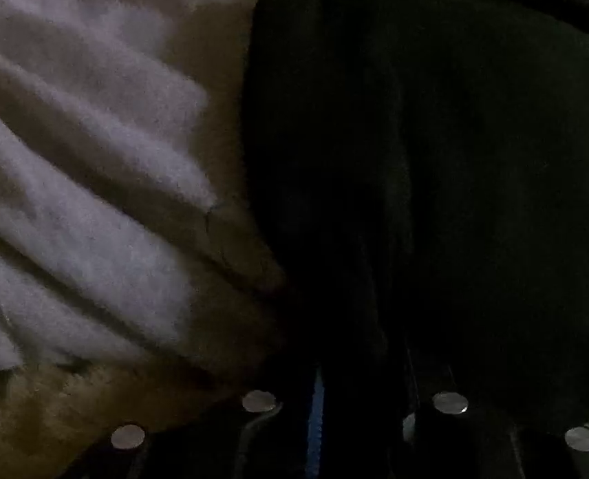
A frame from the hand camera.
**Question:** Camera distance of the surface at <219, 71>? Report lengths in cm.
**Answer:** about 14 cm

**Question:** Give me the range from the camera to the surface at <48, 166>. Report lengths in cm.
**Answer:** about 11 cm

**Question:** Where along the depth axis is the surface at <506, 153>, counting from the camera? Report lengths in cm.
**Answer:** about 14 cm

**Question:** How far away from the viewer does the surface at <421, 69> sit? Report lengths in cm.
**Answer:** about 14 cm

